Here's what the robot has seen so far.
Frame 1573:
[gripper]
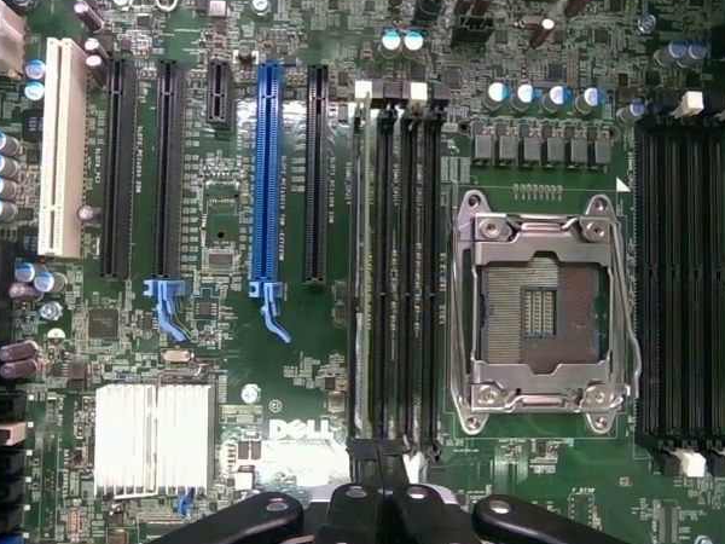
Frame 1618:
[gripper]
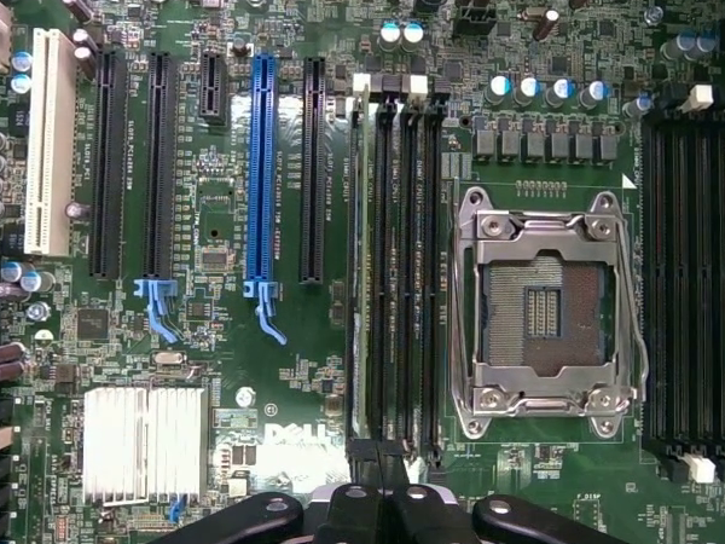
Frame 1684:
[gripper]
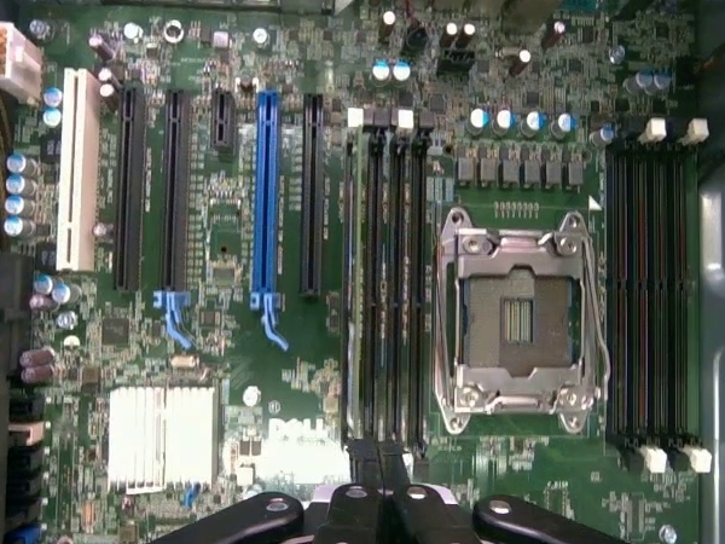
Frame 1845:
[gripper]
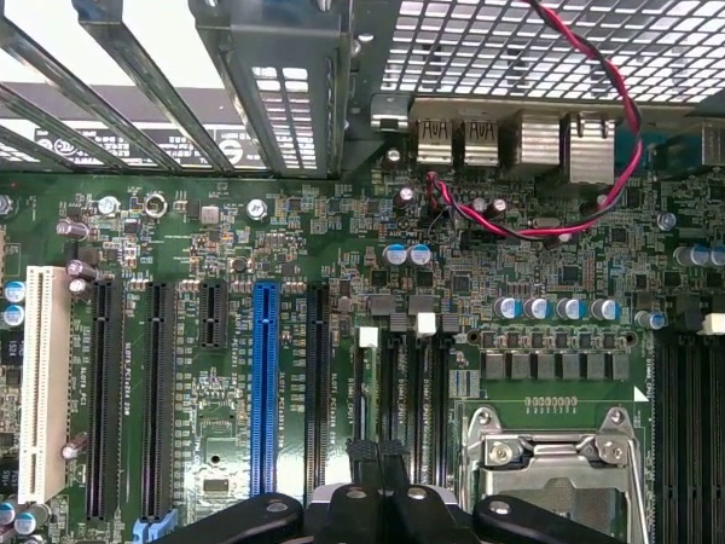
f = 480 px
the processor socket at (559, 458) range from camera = 7.5 inches.
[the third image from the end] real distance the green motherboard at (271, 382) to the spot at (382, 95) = 4.8 inches.
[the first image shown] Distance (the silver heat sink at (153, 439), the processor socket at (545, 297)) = 6.8 inches.
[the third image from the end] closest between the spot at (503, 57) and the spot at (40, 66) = The spot at (40, 66).
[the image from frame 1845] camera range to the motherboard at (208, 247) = 7.5 inches.
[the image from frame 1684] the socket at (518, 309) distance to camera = 8.8 inches.
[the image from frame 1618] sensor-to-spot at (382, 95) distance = 7.3 inches.
